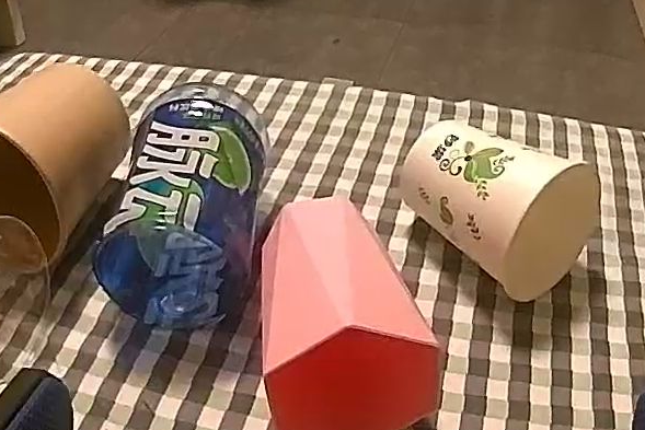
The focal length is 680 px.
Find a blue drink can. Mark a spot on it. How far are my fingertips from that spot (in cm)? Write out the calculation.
Where the fingertips would meet: at (361, 370), depth ~ 12.9 cm
Blue drink can: at (176, 245), depth ~ 26.3 cm
Ahead = object depth - fingertip depth = 26.3 - 12.9 = 13.4 cm
Right of the fingertips ~ -7.2 cm
Down from the fingertips ~ -1.2 cm
Distance = sqrt(ahead**2 + right**2 + down**2) = sqrt(13.4**2 + (-7.2)**2 + (-1.2)**2) = 15.3 cm
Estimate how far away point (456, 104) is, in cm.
45.3
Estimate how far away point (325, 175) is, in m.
0.392
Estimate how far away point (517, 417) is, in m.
0.267
